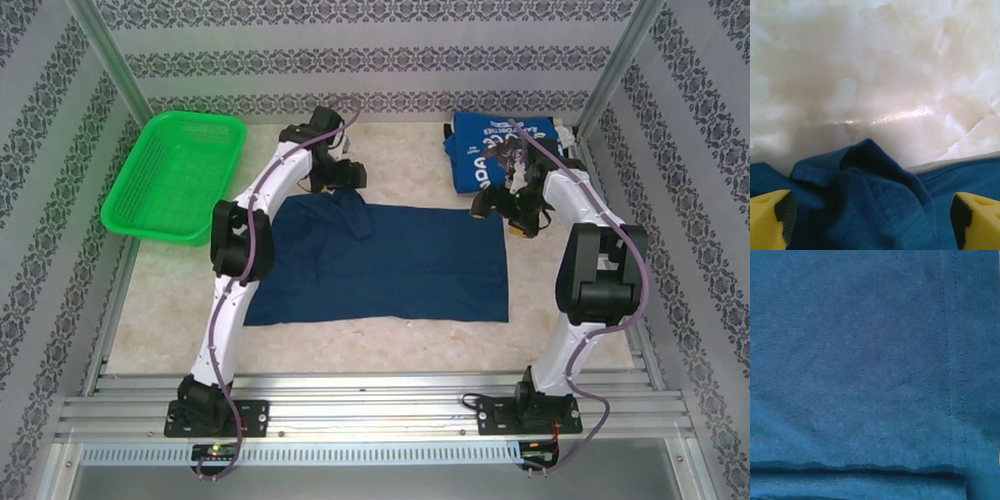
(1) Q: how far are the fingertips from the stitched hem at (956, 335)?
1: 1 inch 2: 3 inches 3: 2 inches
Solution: 2
